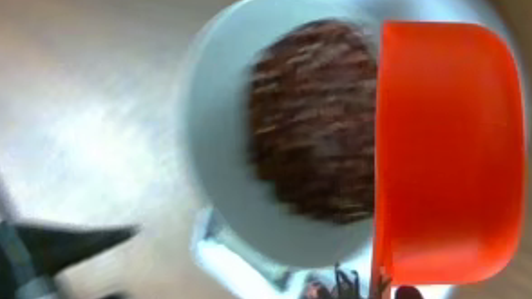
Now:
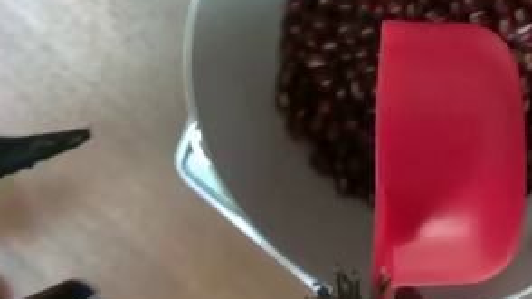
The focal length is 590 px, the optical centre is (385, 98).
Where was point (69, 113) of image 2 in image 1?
[124, 220]
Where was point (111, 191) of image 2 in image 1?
[151, 283]
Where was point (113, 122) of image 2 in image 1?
[151, 228]
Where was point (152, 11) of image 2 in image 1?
[175, 143]
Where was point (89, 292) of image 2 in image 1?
[116, 297]
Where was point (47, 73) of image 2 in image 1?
[107, 197]
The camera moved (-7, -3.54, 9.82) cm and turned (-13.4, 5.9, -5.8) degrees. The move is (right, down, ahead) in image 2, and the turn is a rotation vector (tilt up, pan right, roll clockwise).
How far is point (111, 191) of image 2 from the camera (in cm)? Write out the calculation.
Same point in image 1: (151, 283)
Lens distortion: small
Without the rotation = (151, 283) rotated by (13.4, -5.9, 5.8) degrees = (78, 117)
Disparity in y = 117 − 191 = -74 px
Pixels from centre = 117 − 98 = 19 px
Depth = (focal length × move down − pixels from centre × move ahead) / disparity = (590 × (-3.54) − 19 × 9.82) / (-74) = (-2088.6 − 186.58) / (-74) = -2275.18 / (-74) = 30.7 cm
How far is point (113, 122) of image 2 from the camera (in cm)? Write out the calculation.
Same point in image 1: (151, 228)
Lens distortion: small
Without the rotation = (151, 228) rotated by (13.4, -5.9, 5.8) degrees = (77, 63)
Disparity in y = 63 − 122 = -59 px
Pixels from centre = 63 − 98 = -35 px
Depth = (focal length × move down − pixels from centre × move ahead) / disparity = (590 × (-3.54) − (-35) × 9.82) / (-59) = (-2088.6 − (-343.7)) / (-59) = -1744.9 / (-59) = 29.6 cm
